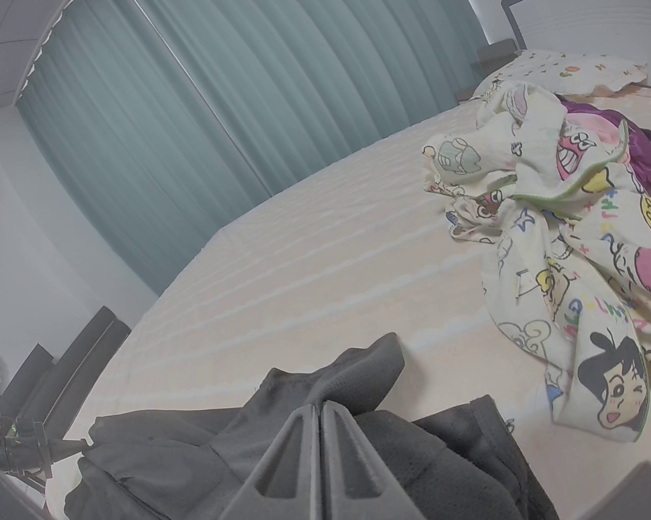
camera to the spot at pixel (339,287) longer than camera to the spot at pixel (400,119)? Reply YES or NO.

NO

What's the camera depth reading for the spot at pixel (249,297)? (Unit: cm) Tell me briefly.

Maybe 39.2 centimetres.

Using depth, how far is the spot at pixel (400,119) from the spot at pixel (452,302)? (Unit: cm) Tell me briefly.

Just about 146.3 centimetres.

